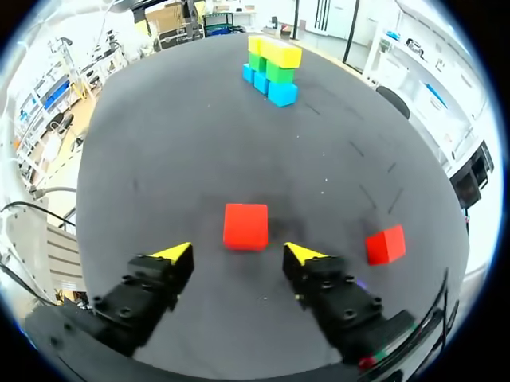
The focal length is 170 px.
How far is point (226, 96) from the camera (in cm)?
23.5
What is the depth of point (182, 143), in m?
0.189
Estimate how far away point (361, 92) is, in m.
0.271
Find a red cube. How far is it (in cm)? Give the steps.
Location: (245, 225)
Edge pixels: (223, 226), (268, 228)
Span in pixels = sqrt((268 - 223)^2 + (228 - 226)^2) = 45 px
Actual span ≈ 3.0 cm
Depth = focal length * actual span / span in pixels = 170 * 3.0 / 45 = 11.3 cm
